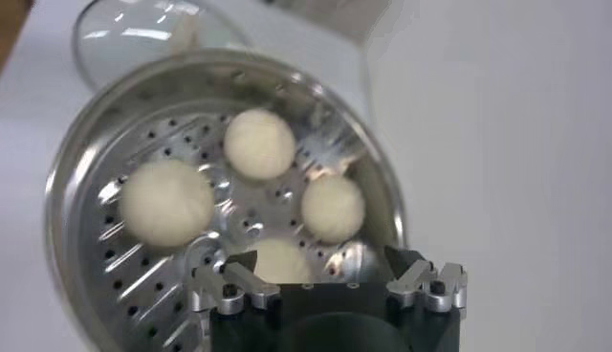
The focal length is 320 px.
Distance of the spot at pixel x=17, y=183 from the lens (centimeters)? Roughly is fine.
37 centimeters

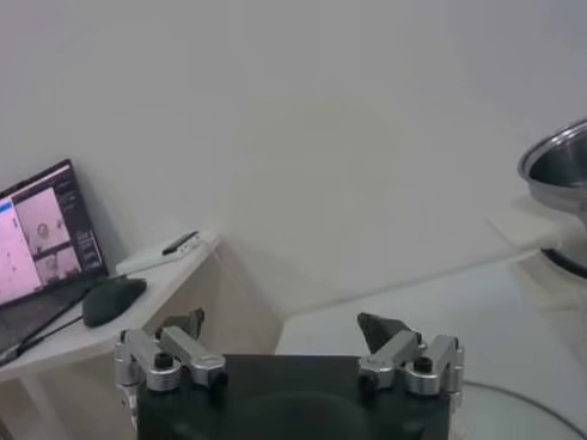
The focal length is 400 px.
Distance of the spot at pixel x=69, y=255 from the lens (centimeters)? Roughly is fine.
81 centimeters

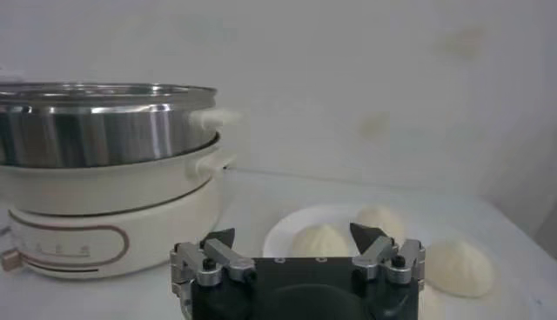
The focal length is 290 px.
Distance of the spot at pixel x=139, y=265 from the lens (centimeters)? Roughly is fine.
36 centimeters

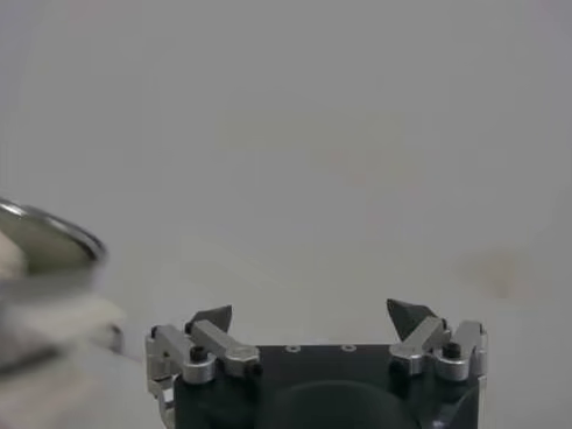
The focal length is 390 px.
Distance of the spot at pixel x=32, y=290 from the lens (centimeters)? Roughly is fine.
28 centimeters

